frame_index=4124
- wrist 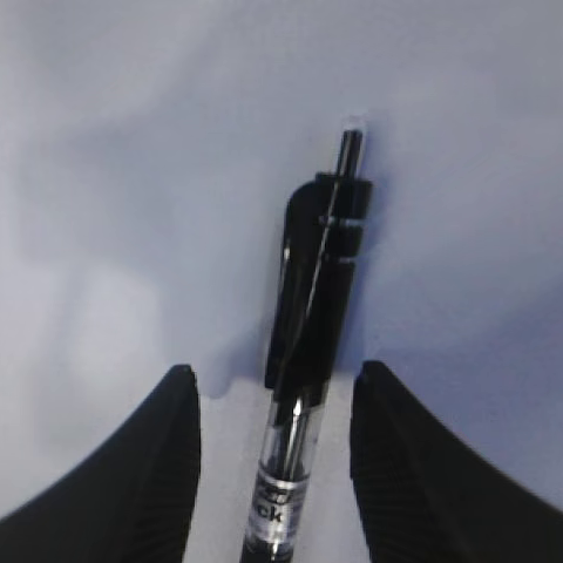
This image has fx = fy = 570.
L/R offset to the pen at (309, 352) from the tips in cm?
right: 0.8

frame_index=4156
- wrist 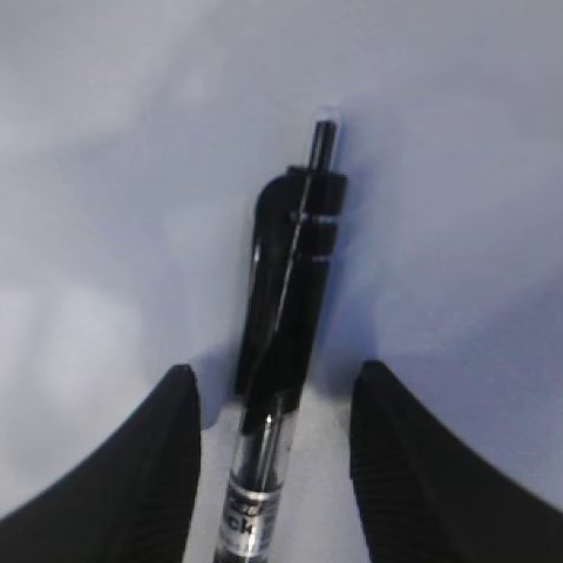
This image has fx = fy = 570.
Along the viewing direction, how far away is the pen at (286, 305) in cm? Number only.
11.0

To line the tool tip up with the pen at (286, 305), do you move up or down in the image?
up

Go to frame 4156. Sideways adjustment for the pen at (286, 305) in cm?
right: 0.3

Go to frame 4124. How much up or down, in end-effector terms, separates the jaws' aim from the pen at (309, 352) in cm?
up: 0.6

